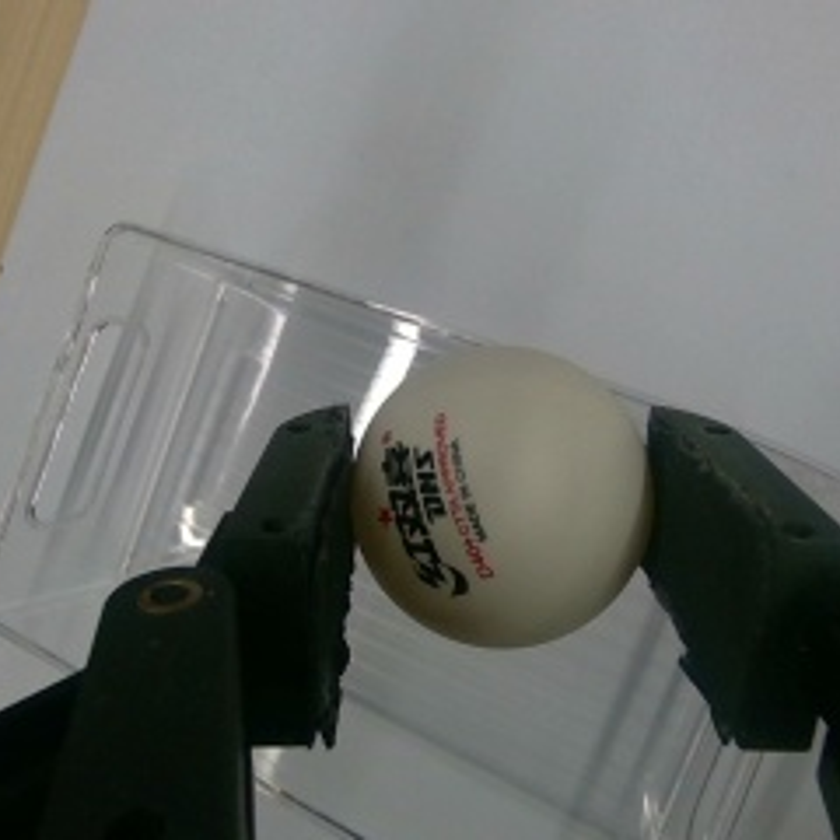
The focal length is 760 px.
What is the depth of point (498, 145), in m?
0.316
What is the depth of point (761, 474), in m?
0.082
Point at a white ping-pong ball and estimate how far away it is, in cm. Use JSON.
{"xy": [498, 477], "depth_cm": 8.0}
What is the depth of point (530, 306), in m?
0.311
